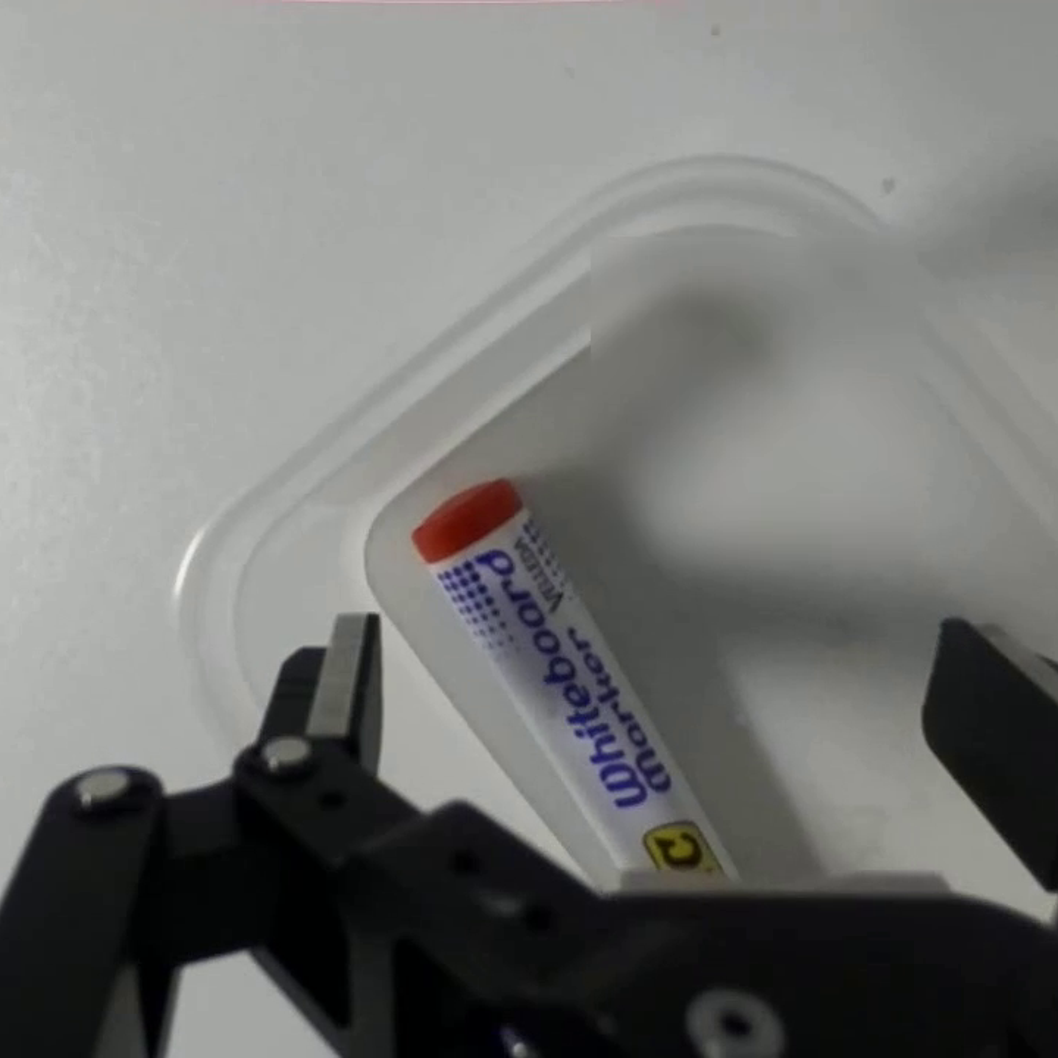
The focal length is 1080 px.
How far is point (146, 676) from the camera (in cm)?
20.7
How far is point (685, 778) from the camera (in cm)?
19.9
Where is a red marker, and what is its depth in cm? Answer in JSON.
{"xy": [548, 667], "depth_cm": 17.8}
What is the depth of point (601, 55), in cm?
17.6
